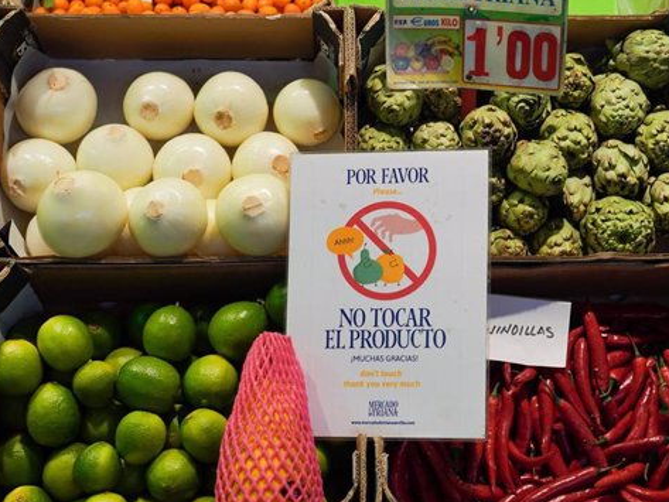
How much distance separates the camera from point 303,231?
231cm

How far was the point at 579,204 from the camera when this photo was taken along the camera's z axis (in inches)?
104

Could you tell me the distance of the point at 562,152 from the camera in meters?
2.67

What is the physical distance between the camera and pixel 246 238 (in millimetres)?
2459

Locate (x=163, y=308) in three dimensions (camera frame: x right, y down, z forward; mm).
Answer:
(-478, 162, 2448)

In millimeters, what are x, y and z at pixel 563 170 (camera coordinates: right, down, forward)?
(679, -239, 2586)

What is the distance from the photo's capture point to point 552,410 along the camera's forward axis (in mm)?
2500

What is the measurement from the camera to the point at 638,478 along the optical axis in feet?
8.01

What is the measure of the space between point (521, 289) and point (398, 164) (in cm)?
61

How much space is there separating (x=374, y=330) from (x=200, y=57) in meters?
1.32

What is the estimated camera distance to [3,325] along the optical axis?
8.30 ft

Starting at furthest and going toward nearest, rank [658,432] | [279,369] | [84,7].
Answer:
[84,7] → [658,432] → [279,369]

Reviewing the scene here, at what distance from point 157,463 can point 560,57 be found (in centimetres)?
158

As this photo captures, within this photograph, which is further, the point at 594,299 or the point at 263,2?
the point at 263,2

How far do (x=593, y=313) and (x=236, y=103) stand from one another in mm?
1274

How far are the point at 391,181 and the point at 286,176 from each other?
442 millimetres

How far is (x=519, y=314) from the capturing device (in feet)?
8.42

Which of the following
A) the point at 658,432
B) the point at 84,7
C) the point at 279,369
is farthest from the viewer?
the point at 84,7

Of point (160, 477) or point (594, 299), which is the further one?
point (594, 299)

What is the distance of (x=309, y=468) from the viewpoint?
2.03m

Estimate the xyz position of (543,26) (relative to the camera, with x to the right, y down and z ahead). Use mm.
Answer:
(594, -638, 2480)

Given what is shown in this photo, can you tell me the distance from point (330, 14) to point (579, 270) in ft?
3.63

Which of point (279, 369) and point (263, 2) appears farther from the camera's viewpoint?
point (263, 2)
